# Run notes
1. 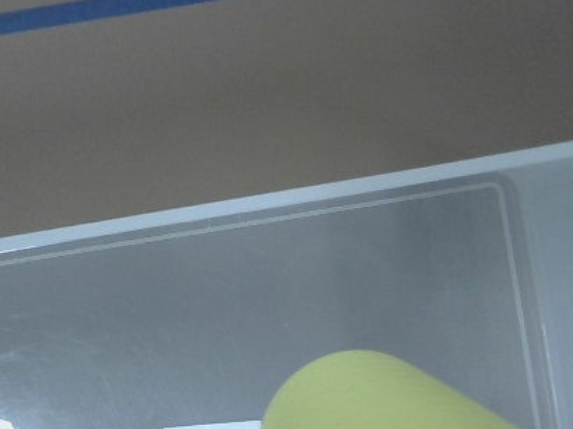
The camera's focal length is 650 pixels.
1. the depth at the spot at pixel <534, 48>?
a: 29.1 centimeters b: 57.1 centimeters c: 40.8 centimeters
a: 29.1 centimeters
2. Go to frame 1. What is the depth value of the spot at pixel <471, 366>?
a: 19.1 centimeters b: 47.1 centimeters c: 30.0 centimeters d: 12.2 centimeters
c: 30.0 centimeters
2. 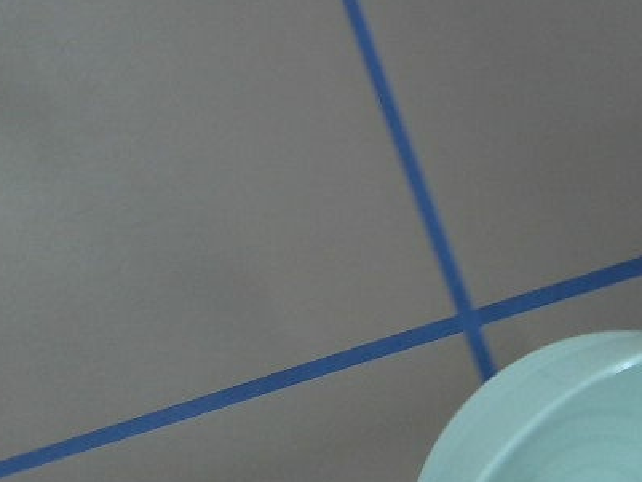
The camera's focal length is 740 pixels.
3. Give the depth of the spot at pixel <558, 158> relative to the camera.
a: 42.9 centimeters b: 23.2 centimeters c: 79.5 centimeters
a: 42.9 centimeters
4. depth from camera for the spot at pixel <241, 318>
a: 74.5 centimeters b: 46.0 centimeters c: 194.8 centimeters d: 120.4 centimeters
b: 46.0 centimeters
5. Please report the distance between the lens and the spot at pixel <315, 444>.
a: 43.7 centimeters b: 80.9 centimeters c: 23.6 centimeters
a: 43.7 centimeters
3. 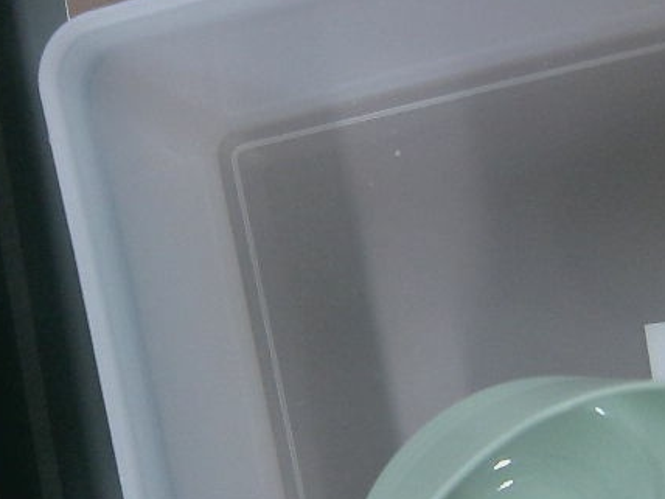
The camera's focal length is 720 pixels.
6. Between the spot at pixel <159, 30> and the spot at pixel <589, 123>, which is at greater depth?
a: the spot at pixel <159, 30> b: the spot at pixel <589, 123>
b: the spot at pixel <589, 123>
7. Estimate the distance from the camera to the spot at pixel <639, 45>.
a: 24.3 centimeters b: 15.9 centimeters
a: 24.3 centimeters
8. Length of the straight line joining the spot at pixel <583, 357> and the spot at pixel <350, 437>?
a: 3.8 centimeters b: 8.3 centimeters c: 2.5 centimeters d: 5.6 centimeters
b: 8.3 centimeters
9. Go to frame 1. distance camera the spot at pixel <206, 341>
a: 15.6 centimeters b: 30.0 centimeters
b: 30.0 centimeters
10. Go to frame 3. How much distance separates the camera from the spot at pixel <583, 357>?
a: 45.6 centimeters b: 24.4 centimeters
b: 24.4 centimeters
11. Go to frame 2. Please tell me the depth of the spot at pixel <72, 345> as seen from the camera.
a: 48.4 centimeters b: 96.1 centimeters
a: 48.4 centimeters
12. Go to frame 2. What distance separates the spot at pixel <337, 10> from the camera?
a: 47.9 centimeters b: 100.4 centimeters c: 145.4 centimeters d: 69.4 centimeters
a: 47.9 centimeters
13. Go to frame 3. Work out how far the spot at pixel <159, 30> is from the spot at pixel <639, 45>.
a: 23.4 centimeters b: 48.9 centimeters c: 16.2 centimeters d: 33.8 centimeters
c: 16.2 centimeters
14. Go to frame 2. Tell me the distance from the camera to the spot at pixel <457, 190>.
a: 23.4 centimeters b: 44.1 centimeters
b: 44.1 centimeters
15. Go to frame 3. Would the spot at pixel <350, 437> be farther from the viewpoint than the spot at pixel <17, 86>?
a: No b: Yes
a: No
